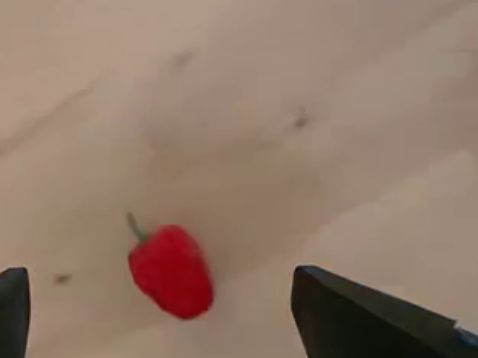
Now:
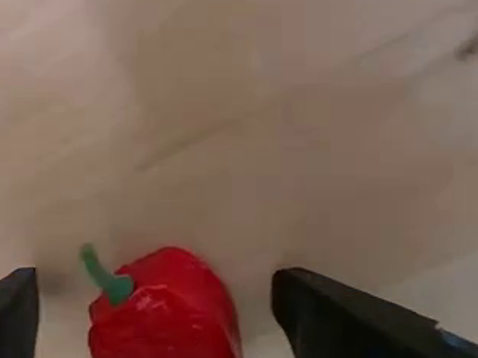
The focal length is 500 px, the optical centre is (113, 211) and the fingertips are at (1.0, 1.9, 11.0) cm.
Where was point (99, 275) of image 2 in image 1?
[137, 232]
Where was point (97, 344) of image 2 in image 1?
[133, 263]
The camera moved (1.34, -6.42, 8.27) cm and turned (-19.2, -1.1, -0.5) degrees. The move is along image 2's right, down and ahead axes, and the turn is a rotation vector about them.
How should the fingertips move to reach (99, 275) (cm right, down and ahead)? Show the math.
Same point in image 1: (137, 232)
Lens distortion: small
Without the rotation = (137, 232) rotated by (19.2, 1.1, 0.5) degrees = (149, 60)
Parallax in y = 60 - 275 = -215 px
Pixels from centre = 60 - 211 = -151 px
Depth = (focal length * move down - pixels from centre * move ahead) / parallax = (500 * (-6.42) - (-151) * 8.27) / (-215) = (-3210 - (-1248.77)) / (-215) = -1961.23 / (-215) = 9.1 cm
Right of the camera = (x - centre x) * depth / focal length = (99 - 113) * 9.1 / 500 = -0.3 cm
Down from the camera = (y - centre y) * depth / focal length = (275 - 211) * 9.1 / 500 = 1.2 cm
From the fingertips = (right, down, depth) - fingertips = (-0.3, 1.2, 9.1) - (1.0, 1.9, 11.0) = (-1.3, -0.7, -1.9) cm
Is that point where the fingertips would close? maybe
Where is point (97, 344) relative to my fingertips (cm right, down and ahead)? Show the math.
Same point in image 1: (133, 263)
Lens distortion: small
Without the rotation = (133, 263) rotated by (19.2, 1.1, 0.5) degrees = (144, 93)
Parallax in y = 93 - 344 = -251 px
Pixels from centre = 93 - 211 = -118 px
Depth = (focal length * move down - pixels from centre * move ahead) / parallax = (500 * (-6.42) - (-118) * 8.27) / (-251) = (-3210 - (-975.86)) / (-251) = -2234.14 / (-251) = 8.9 cm
Right of the camera = (x - centre x) * depth / focal length = (97 - 113) * 8.9 / 500 = -0.3 cm
Down from the camera = (y - centre y) * depth / focal length = (344 - 211) * 8.9 / 500 = 2.4 cm
From the fingertips = (right, down, depth) - fingertips = (-0.3, 2.4, 8.9) - (1.0, 1.9, 11.0) = (-1.3, 0.5, -2.1) cm
Is that point where the fingertips would close? yes
